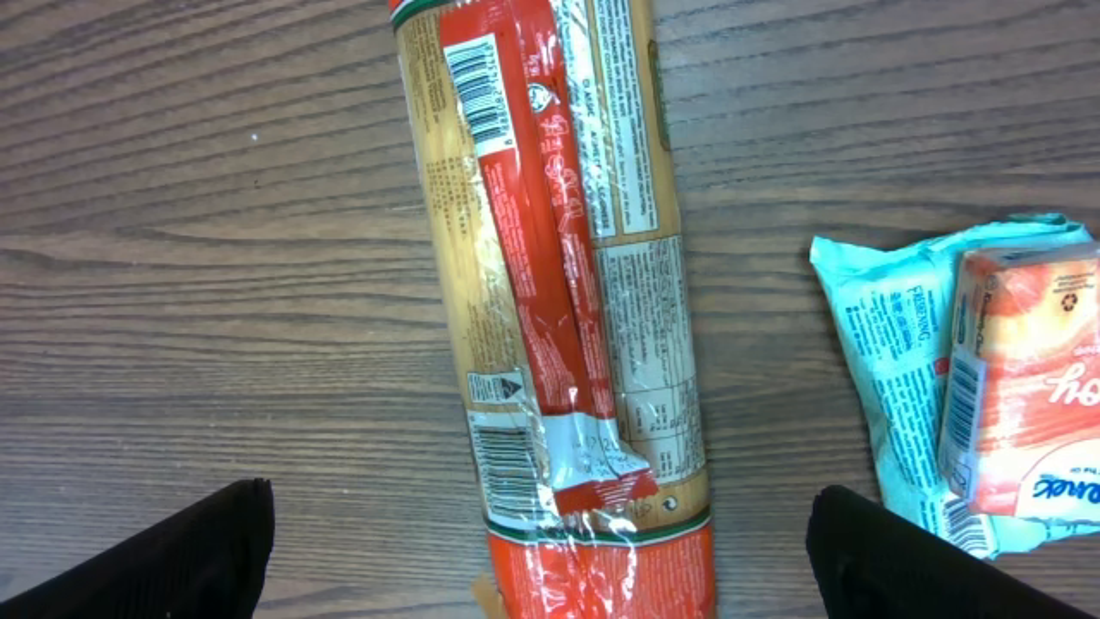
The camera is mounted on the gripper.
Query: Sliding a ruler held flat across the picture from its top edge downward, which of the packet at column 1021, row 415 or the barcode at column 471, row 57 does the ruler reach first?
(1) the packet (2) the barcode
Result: 2
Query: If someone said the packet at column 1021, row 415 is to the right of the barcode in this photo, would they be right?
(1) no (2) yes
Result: 2
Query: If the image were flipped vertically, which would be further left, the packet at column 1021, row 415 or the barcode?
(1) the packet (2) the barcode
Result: 2
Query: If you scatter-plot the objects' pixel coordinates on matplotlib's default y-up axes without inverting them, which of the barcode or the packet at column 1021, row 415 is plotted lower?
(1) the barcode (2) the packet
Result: 1
